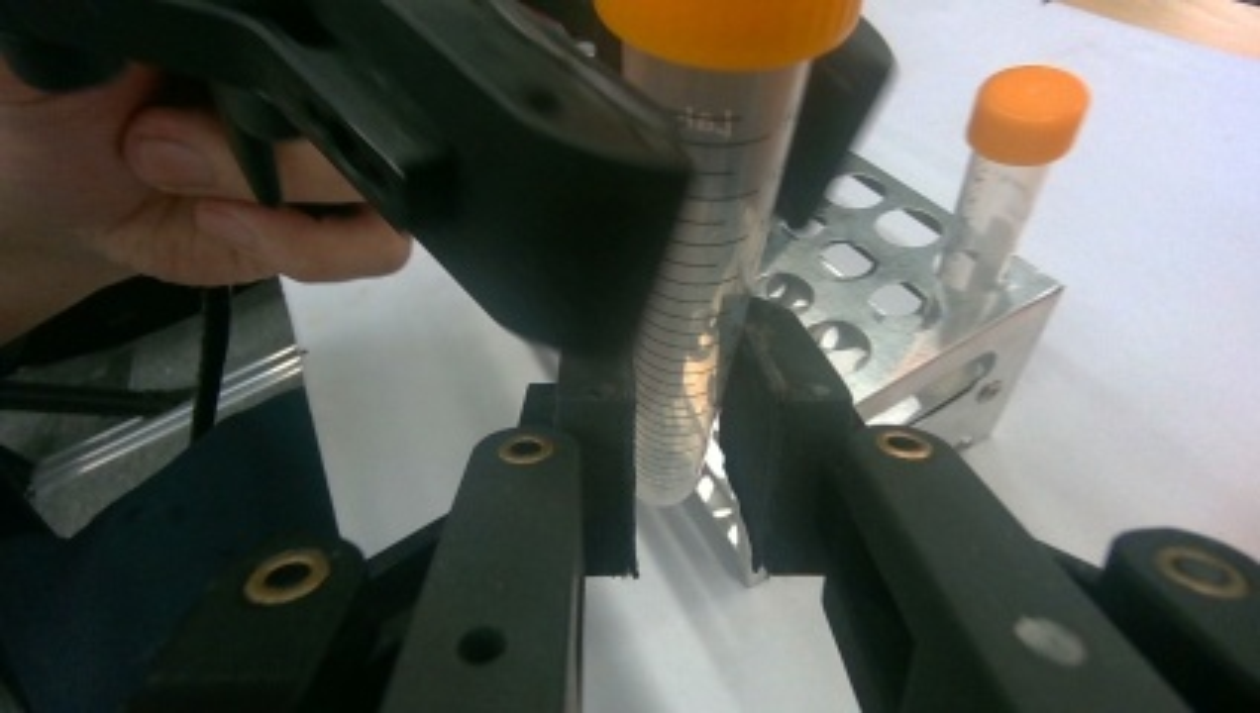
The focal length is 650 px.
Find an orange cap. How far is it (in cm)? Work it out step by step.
Location: (1035, 96)
Edges: (1010, 165), (1043, 66)
Size in pixels = √((1043 - 1010)² + (165 - 66)²) = 104 px
Real size ≈ 2.2 cm
Depth = focal length × real size / size in pixels = 650 × 2.2 / 104 = 13.8 cm
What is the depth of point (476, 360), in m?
0.287
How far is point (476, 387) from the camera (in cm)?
27.8
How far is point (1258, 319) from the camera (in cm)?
23.6
